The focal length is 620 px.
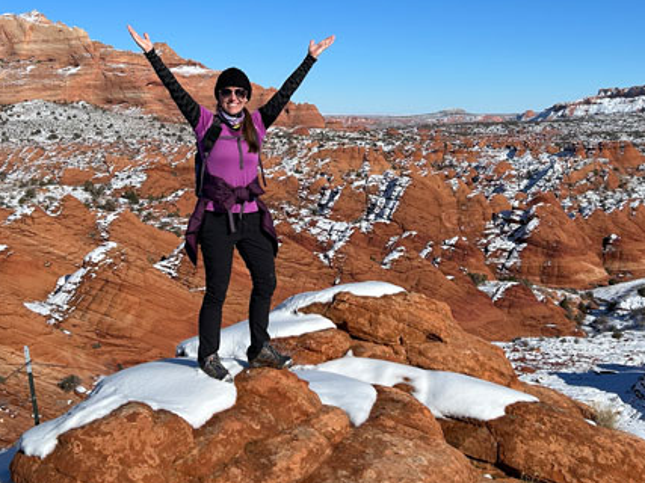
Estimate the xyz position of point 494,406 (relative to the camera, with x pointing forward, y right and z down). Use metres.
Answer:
(6.08, 1.62, 1.53)

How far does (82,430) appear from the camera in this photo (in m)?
4.11

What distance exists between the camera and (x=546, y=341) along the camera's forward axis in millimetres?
21849

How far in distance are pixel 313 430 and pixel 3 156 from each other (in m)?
45.8

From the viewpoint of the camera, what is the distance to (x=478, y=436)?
19.3 feet

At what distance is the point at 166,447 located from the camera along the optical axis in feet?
13.7

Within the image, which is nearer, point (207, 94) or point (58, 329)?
point (58, 329)

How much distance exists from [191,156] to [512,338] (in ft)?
92.2

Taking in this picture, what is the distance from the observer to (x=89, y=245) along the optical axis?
1910 centimetres

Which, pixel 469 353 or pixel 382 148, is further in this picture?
pixel 382 148

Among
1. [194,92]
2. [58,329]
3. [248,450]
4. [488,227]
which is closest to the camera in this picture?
[248,450]

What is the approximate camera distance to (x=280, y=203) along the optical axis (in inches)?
1349

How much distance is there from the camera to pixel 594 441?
576cm

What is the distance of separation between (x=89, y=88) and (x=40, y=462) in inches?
3078

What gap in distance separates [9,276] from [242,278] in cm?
740

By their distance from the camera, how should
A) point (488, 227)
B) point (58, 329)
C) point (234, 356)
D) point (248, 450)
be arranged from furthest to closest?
1. point (488, 227)
2. point (58, 329)
3. point (234, 356)
4. point (248, 450)

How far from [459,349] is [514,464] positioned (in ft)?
6.72

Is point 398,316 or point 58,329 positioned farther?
point 58,329

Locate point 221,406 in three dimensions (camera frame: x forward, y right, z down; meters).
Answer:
(4.71, -0.75, 1.20)

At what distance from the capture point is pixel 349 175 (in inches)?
1559

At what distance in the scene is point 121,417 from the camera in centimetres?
421

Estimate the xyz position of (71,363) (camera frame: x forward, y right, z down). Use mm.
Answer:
(13571, -5408, 2572)

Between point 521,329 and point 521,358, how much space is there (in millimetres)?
3751
